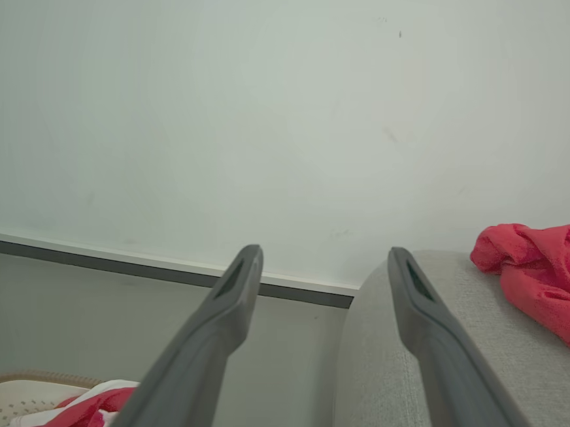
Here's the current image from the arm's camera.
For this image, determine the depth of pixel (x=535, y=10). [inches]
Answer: 17.9
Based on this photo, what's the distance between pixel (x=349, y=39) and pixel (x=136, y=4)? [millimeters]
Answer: 365
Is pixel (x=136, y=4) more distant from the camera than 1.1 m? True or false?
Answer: False.
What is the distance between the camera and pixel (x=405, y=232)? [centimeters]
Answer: 66.6
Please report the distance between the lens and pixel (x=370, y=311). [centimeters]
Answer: 37.3
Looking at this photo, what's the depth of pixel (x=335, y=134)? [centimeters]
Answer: 60.6
